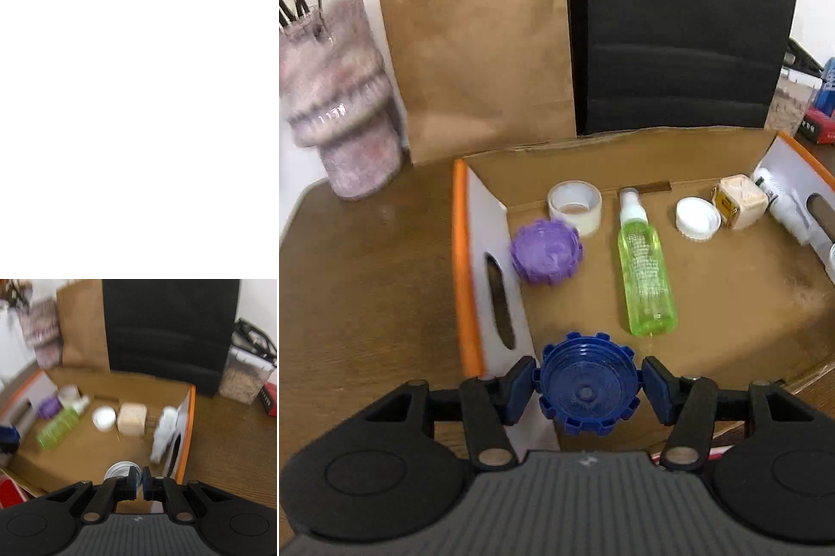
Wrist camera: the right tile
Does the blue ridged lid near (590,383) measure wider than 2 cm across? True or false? true
